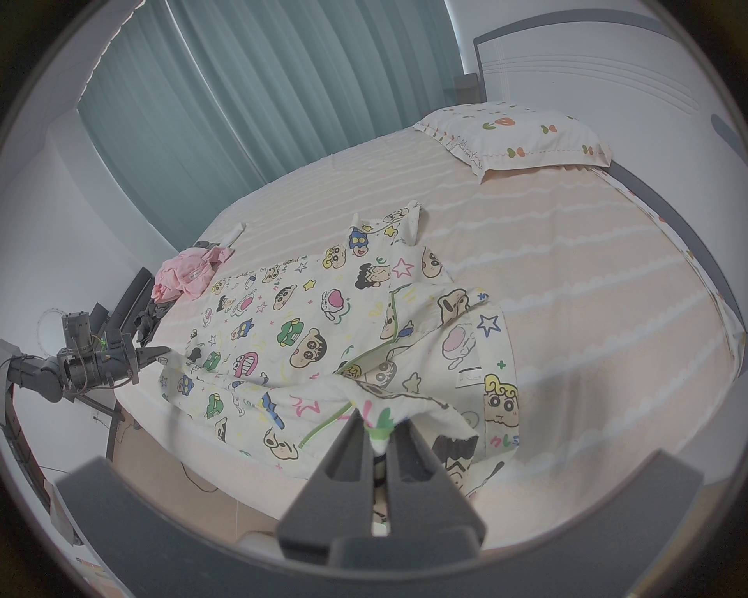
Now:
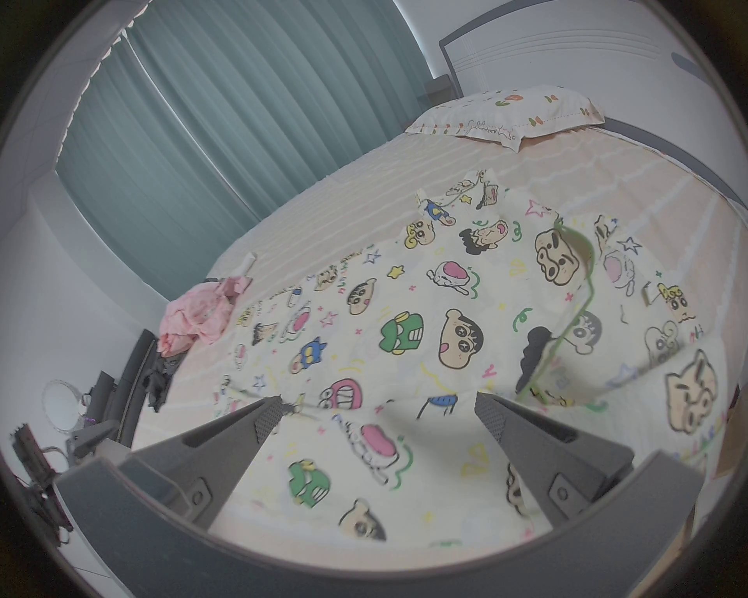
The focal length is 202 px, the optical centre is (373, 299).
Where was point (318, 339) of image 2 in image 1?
[251, 320]
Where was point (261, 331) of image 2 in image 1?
[224, 302]
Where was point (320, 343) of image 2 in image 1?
[251, 323]
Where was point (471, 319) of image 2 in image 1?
[324, 339]
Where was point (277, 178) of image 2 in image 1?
[288, 145]
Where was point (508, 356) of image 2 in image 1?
[328, 372]
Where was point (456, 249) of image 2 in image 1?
[349, 280]
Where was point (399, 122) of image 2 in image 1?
[419, 110]
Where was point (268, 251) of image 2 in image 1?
[254, 226]
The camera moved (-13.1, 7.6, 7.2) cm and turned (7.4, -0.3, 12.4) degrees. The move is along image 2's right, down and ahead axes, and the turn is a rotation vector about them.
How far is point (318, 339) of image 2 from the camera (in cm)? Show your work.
In image 1: (251, 320)
Lens distortion: too large to triangulate
Depth ≈ 24.6 cm
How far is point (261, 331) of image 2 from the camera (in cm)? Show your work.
In image 1: (224, 302)
Lens distortion: too large to triangulate
Depth ≈ 31.5 cm
